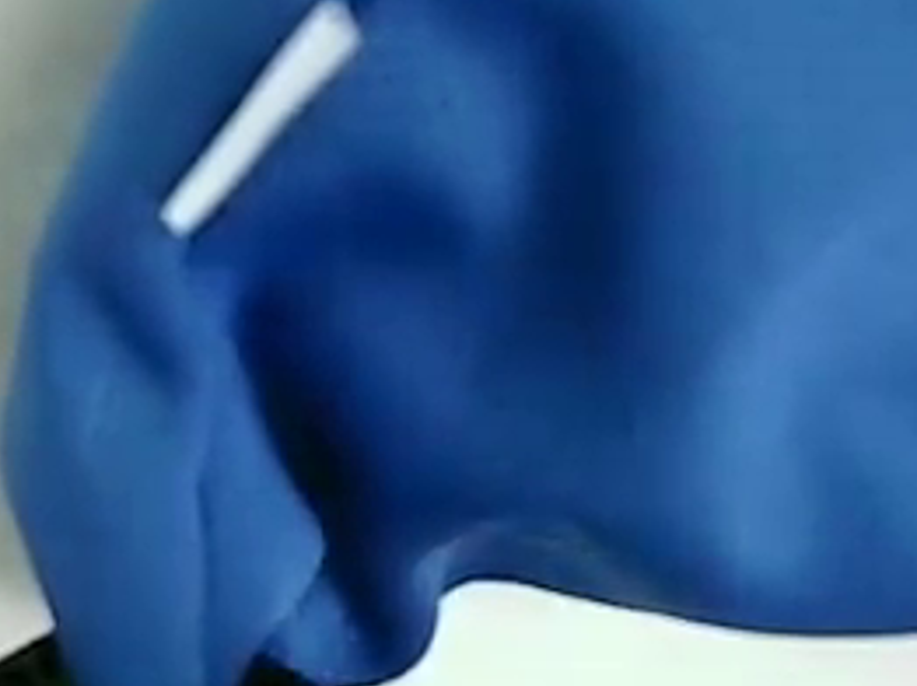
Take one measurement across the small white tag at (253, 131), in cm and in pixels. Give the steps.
Physical size ≈ 2.0 cm
Opposite edges: (173, 232), (348, 14)
Size in the image = √((348 − 173)² + (232 − 14)²) = 280 px
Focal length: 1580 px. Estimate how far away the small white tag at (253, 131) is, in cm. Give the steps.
Distance from the camera = focal length × physical size ÷ size in the image = 1580 × 2.0 ÷ 280 = 11.3 cm
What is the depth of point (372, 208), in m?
0.12
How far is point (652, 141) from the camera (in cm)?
12.0
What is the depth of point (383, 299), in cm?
12.7
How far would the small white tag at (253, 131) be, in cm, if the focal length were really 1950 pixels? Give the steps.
Distance from the camera = focal length × physical size ÷ size in the image = 1950 × 2.0 ÷ 280 = 13.9 cm
